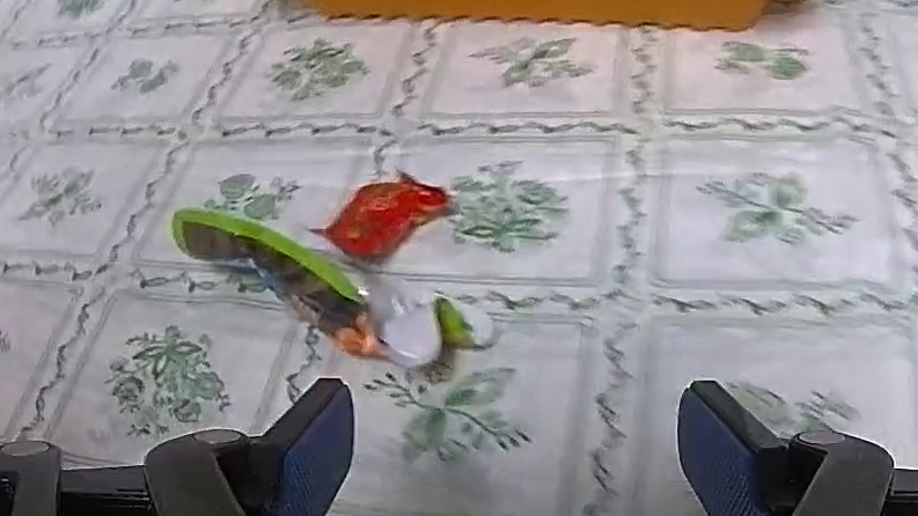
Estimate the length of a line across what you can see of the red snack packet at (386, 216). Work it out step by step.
Real size ≈ 2.5 cm
Endpoints: (363, 185), (406, 241)
Apparent size = √((406 - 363)² + (241 - 185)²) = 71 px
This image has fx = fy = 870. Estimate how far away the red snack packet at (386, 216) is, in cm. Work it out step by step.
Depth = focal length × real size / apparent size = 870 × 2.5 / 71 = 30.6 cm
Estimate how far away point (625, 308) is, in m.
0.275
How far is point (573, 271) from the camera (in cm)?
28.9
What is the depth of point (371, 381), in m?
0.268
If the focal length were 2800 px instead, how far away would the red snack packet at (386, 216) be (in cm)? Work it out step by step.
Depth = focal length × real size / apparent size = 2800 × 2.5 / 71 = 98.6 cm
